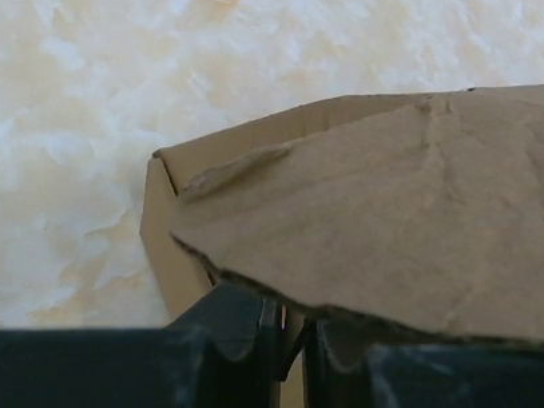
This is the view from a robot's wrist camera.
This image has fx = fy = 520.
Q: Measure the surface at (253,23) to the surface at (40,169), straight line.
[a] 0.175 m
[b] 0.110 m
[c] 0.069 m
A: a
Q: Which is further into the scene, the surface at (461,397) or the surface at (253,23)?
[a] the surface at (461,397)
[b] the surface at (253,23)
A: b
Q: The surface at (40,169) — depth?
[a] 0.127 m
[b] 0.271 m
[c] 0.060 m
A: b
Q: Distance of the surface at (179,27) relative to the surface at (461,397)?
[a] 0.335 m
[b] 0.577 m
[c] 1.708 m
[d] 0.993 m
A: a
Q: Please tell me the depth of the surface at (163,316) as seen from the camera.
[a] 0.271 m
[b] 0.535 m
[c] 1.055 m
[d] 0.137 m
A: a
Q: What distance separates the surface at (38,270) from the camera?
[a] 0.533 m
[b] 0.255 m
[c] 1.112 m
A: b
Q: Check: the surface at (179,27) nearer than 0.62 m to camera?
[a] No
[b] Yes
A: b
